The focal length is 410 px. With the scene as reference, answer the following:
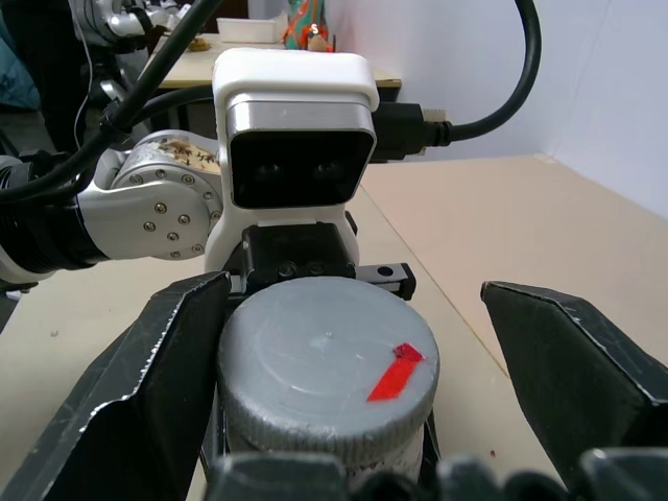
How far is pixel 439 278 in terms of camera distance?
43.4 cm

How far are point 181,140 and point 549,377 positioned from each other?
0.187m

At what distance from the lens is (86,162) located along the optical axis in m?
0.136

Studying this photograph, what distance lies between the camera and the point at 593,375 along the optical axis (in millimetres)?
65

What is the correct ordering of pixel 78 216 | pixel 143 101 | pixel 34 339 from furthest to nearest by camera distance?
1. pixel 34 339
2. pixel 78 216
3. pixel 143 101

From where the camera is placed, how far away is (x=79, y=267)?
0.212 m

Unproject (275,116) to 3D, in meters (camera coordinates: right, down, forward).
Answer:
(-0.013, -0.033, 0.104)

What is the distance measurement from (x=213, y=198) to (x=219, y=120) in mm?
88

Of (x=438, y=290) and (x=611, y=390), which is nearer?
(x=611, y=390)

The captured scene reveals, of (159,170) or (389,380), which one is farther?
(159,170)

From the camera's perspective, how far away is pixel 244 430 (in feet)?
0.238

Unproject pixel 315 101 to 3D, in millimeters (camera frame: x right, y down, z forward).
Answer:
(-3, -39, 110)

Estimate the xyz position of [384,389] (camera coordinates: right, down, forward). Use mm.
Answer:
(10, 26, 75)

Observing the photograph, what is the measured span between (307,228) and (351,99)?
1.93 inches

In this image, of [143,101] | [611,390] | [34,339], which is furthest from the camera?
[34,339]

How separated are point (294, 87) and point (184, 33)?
0.037 metres

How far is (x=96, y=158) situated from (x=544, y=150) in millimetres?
803

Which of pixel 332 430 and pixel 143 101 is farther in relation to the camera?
pixel 143 101

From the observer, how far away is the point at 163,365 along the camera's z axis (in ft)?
0.203

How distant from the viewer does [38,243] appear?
0.192 metres

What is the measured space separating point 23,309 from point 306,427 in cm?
38.9

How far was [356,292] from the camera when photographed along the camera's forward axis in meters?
0.100

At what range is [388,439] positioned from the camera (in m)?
0.069
